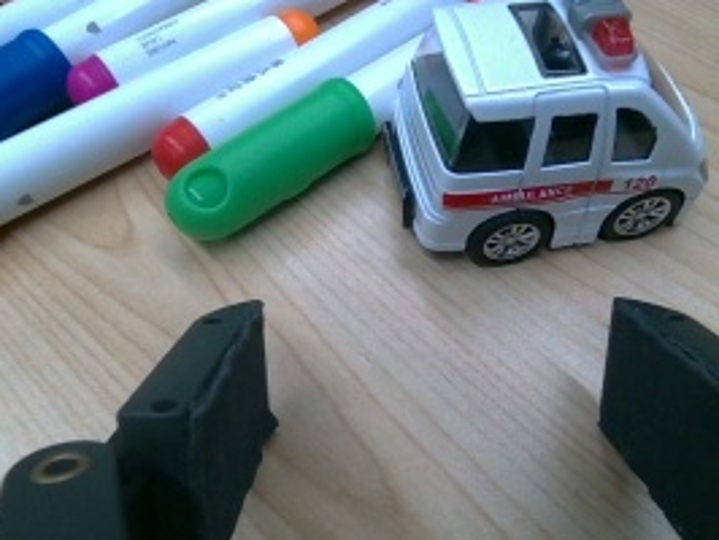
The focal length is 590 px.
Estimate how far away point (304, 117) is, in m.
0.123
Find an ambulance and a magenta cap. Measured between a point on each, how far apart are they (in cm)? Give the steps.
Ambulance: pixel (547, 141), depth ≈ 10.1 cm
Magenta cap: pixel (90, 76), depth ≈ 13.4 cm
Gap in the image plane ≈ 9.8 cm
Depth gap = 13.4 - 10.1 = 3.3 cm
Total distance = √(gap in the image plane² + depth gap²) = √(9.8² + 3.3²) = 10.3 cm
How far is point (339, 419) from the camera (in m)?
0.106
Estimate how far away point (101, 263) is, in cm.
12.4
